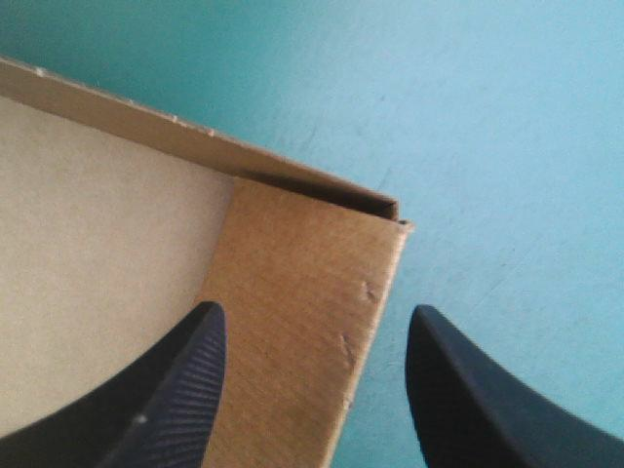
In the gripper's forward direction, the gap from the tips to the box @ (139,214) measures 143 mm.
With the gripper as reference, the box sits to the left.
